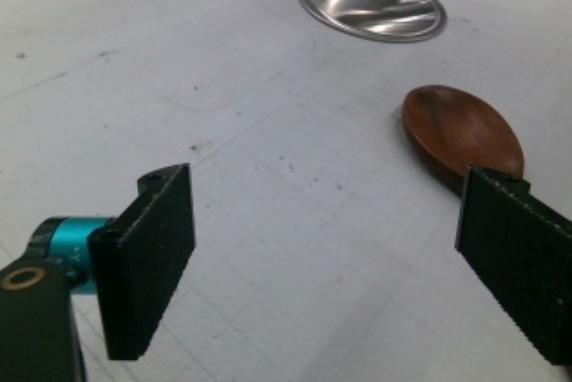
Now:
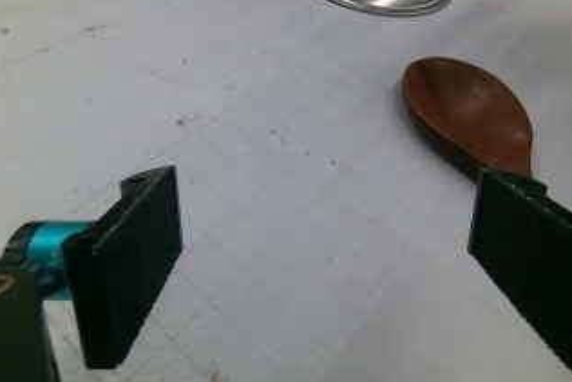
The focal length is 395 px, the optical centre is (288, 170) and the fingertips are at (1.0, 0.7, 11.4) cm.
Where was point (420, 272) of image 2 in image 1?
[423, 293]
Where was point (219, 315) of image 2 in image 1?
[239, 336]
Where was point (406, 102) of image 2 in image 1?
[406, 128]
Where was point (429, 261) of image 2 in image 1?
[431, 282]
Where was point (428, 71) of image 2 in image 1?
[426, 98]
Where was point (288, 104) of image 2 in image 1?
[295, 130]
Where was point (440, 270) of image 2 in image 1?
[441, 291]
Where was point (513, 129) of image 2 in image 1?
[505, 155]
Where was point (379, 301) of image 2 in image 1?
[385, 321]
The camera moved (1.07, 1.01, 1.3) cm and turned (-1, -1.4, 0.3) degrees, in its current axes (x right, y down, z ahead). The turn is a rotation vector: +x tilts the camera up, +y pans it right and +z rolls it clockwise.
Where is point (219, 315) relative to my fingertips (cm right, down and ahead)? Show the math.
In image 1: (239, 336)
Lens distortion: small
With the camera's turn undone = (239, 336) rotated by (1, 1.4, -0.3) degrees = (250, 328)
Parallax in x = 250 - 219 = 31 px
Pixels from centre = 250 - 288 = -38 px
Depth = (focal length × move right - pixels from centre × move ahead) / parallax = (395 × 1.07 - (-38) × 1.3) / 31 = (422.65 - (-49.4)) / 31 = 472.05 / 31 = 15.2 cm
Right of the camera = (x - centre x) × depth / focal length = (219 - 288) × 15.2 / 395 = -2.7 cm
Down from the camera = (y - centre y) × depth / focal length = (315 - 170) × 15.2 / 395 = 5.6 cm
Offset = (right, down, depth) - fingertips = (-2.7, 5.6, 15.2) - (1.0, 0.7, 11.4) = (-3.7, 4.9, 3.8) cm
Would closing now pinch that exact spot? no
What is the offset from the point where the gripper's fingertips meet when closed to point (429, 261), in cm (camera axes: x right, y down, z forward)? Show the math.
In image 1: (431, 282)
Lens distortion: small
With the camera's turn undone = (431, 282) rotated by (1, 1.4, -0.3) degrees = (442, 275)
Parallax in y = 275 - 261 = 14 px
Pixels from centre = 275 - 170 = 105 px
Depth = (focal length × move down - pixels from centre × move ahead) / parallax = (395 × 1.01 - 105 × 1.3) / 14 = (398.95 - 136.5) / 14 = 262.45 / 14 = 18.7 cm
Right of the camera = (x - centre x) × depth / focal length = (429 - 288) × 18.7 / 395 = 6.7 cm
Down from the camera = (y - centre y) × depth / focal length = (261 - 170) × 18.7 / 395 = 4.3 cm
Offset = (right, down, depth) - fingertips = (6.7, 4.3, 18.7) - (1.0, 0.7, 11.4) = (5.7, 3.6, 7.3) cm
Would closing now pinch that exact spot? no
